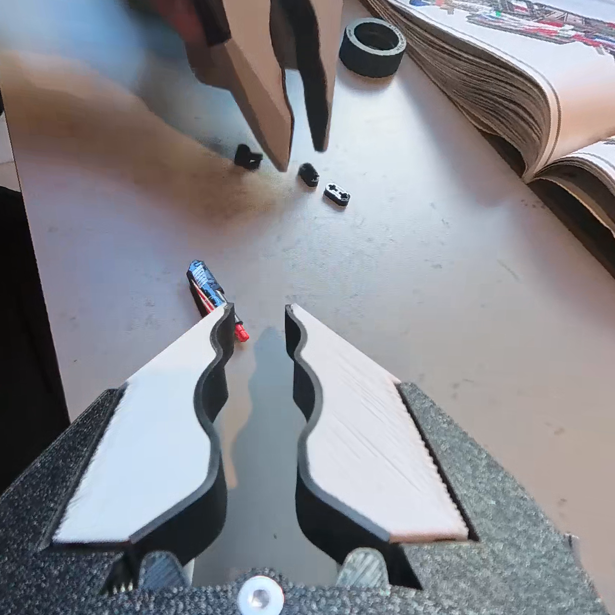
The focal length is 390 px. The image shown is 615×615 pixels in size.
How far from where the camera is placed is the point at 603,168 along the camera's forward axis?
23.3 cm

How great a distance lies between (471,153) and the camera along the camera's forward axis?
0.28 meters

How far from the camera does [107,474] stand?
6.6 cm

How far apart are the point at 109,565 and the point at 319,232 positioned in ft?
0.61

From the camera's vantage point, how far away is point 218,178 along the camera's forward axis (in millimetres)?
221

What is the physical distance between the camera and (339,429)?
0.08 m

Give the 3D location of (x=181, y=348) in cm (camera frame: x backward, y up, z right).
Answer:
(-10.6, -1.2, -3.5)

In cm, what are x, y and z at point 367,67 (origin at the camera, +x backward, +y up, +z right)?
(-28.7, 15.7, 3.7)

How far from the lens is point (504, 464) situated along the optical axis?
0.573ft

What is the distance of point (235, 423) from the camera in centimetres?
15.7

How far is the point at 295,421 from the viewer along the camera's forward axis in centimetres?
16.3

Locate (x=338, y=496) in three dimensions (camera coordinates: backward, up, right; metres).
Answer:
(-0.067, -0.034, 0.005)

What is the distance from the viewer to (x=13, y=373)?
0.747 feet

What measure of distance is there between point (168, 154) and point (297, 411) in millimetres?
159
